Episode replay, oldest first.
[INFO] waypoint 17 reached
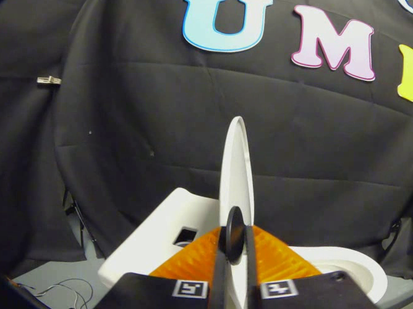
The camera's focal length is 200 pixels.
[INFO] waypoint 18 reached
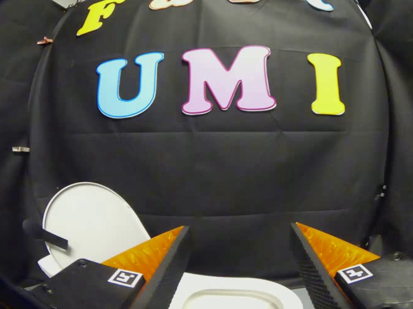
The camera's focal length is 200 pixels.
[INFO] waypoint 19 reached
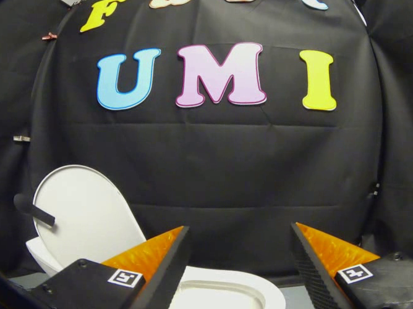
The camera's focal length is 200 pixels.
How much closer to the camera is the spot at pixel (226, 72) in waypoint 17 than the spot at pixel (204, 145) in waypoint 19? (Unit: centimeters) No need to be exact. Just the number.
15
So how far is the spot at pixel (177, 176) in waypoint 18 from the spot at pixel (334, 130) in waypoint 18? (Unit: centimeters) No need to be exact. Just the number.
64
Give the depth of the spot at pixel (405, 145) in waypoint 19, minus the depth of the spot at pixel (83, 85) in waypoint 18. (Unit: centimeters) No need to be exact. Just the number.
-25
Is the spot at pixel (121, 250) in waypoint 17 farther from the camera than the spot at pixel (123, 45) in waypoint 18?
Nope.
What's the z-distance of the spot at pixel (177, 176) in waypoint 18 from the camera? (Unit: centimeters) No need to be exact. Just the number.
74
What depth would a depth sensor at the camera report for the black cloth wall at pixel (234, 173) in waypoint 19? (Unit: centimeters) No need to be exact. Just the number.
74
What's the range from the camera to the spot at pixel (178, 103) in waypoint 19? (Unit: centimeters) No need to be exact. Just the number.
75
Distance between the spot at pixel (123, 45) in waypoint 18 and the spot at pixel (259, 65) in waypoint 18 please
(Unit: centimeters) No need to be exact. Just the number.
62
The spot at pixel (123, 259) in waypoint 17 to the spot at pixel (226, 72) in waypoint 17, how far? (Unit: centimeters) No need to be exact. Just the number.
62
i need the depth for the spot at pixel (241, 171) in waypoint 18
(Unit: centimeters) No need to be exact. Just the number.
72
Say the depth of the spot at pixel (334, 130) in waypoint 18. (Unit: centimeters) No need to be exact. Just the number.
67
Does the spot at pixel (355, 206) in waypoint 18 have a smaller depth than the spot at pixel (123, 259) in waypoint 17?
Nope.
